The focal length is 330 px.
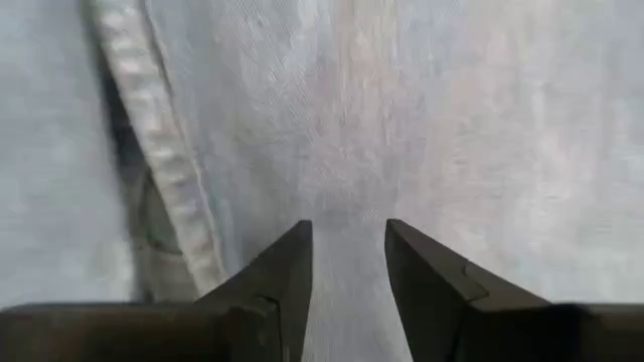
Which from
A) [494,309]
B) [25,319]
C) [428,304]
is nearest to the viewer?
[25,319]

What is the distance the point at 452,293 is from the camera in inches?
2.55

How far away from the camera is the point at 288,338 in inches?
2.50

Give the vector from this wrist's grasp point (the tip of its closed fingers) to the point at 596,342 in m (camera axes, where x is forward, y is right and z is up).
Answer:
(-0.073, 0.020, 0.001)

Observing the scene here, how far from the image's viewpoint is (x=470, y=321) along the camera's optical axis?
2.33 inches

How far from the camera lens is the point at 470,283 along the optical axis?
0.212ft

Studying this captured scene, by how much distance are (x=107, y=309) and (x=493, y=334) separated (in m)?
0.06

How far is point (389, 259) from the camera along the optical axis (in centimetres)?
10.3

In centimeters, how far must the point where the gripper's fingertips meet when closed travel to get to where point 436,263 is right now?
3.9

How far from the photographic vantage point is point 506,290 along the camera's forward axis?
6.2 cm

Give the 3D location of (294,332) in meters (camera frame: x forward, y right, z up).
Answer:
(0.070, -0.006, -0.032)

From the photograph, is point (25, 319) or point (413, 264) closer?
point (25, 319)

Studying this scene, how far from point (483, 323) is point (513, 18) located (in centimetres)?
14.1

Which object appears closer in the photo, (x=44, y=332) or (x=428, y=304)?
(x=44, y=332)

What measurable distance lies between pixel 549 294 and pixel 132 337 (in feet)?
0.64

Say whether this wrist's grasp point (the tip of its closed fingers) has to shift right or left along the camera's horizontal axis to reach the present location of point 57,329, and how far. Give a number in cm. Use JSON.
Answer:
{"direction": "left", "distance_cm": 3.9}

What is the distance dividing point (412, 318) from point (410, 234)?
22mm

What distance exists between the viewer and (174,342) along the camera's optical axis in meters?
0.04

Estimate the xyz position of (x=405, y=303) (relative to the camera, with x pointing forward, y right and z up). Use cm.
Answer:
(9.1, 2.3, -3.4)

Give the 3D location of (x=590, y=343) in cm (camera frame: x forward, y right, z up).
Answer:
(3.6, 3.0, -1.8)

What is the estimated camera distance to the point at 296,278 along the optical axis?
7.0 centimetres

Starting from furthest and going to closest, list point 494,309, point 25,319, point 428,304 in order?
point 428,304, point 494,309, point 25,319

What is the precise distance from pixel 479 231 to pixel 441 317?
96mm

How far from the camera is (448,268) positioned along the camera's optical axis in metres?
0.07

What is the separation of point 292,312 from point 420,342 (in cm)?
3.7

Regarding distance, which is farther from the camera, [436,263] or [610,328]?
[436,263]
